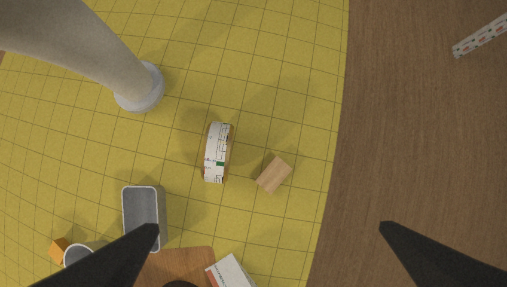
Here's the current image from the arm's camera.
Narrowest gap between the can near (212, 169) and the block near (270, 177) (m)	0.04
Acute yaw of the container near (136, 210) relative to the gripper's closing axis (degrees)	88
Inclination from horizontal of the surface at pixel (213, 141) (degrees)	14
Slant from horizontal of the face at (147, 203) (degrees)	0
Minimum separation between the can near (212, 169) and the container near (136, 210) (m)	0.07
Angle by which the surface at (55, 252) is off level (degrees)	0
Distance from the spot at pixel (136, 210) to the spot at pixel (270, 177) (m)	0.22
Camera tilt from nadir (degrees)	8
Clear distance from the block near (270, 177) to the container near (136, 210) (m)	0.14
